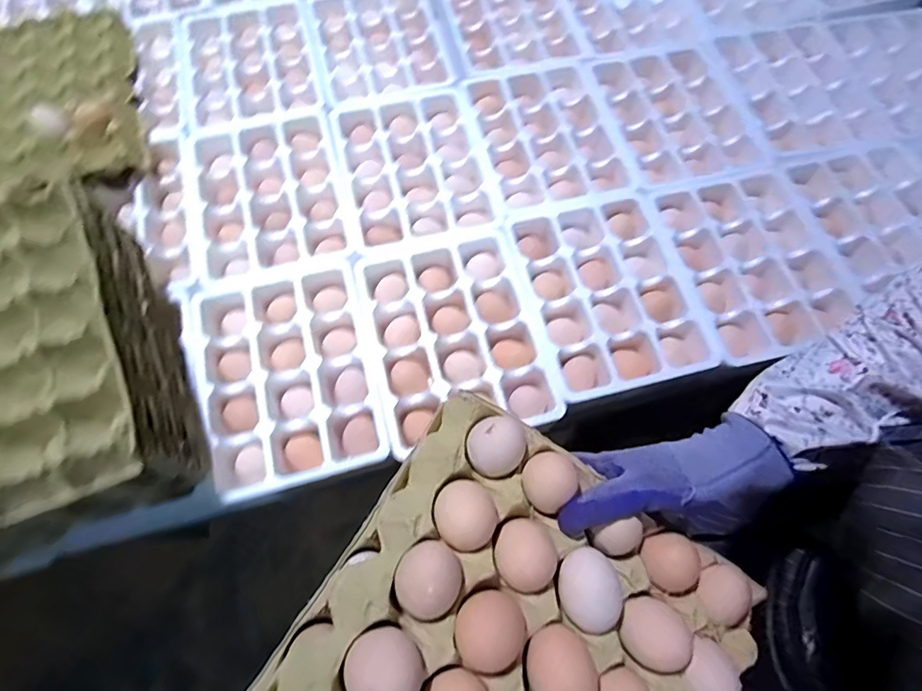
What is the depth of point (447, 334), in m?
0.51
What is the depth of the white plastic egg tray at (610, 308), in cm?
56.2
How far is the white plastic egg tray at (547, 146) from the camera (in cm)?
64.7
